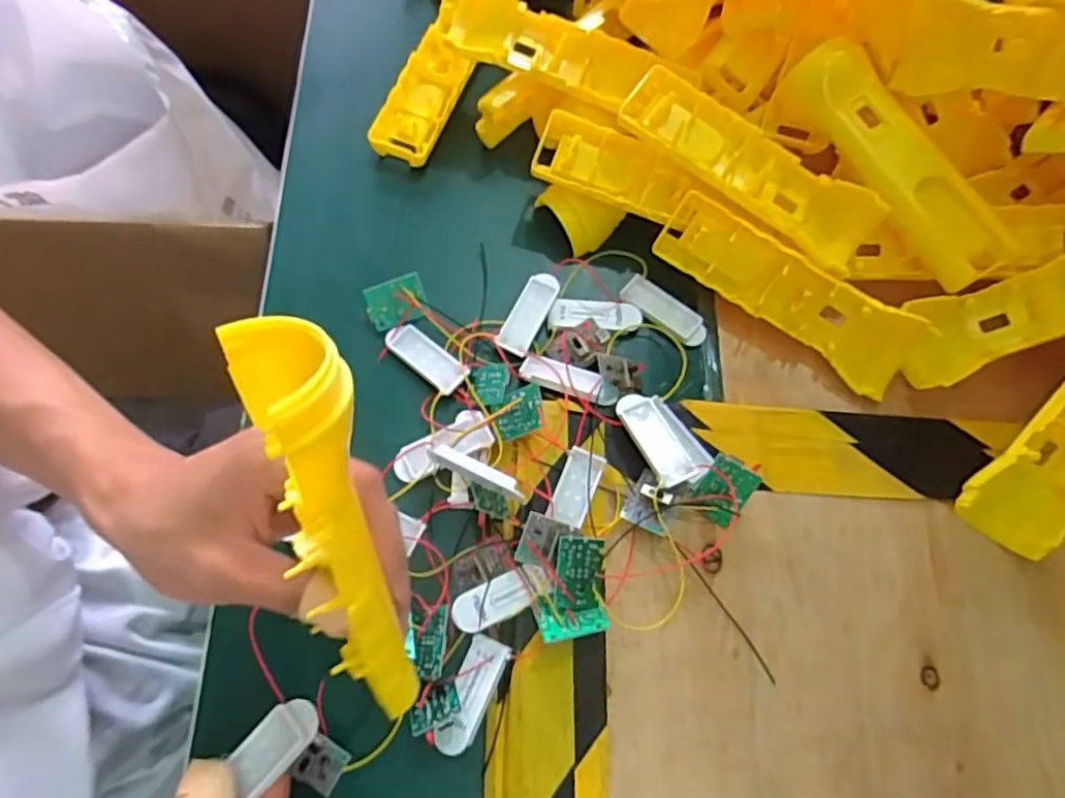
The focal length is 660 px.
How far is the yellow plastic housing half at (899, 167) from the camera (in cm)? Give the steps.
Endpoints: (806, 54), (991, 271)
Physical size ≈ 16.5 cm
Size in pixels = √((991 − 806)² + (271 − 54)²) = 285 px
Depth = focal length × physical size / size in pixels = 660 × 16.5 / 285 = 38.2 cm
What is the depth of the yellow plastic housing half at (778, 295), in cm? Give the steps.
Endpoints: (661, 230), (900, 367)
Physical size ≈ 16.6 cm
Size in pixels = √((900 − 661)² + (367 − 230)²) = 275 px
Depth = focal length × physical size / size in pixels = 660 × 16.6 / 275 = 39.8 cm
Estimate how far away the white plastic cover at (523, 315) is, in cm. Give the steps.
Endpoints: (549, 274), (507, 353)
Physical size ≈ 5.5 cm
Size in pixels = √((549 − 507)² + (353 − 274)²) = 89 px
Depth = focal length × physical size / size in pixels = 660 × 5.5 / 89 = 40.8 cm
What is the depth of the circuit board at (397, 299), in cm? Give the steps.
Endpoints: (365, 314), (424, 292)
Physical size ≈ 3.9 cm
Size in pixels = √((424 − 365)² + (314 − 292)²) = 63 px
Depth = focal length × physical size / size in pixels = 660 × 3.9 / 63 = 40.9 cm
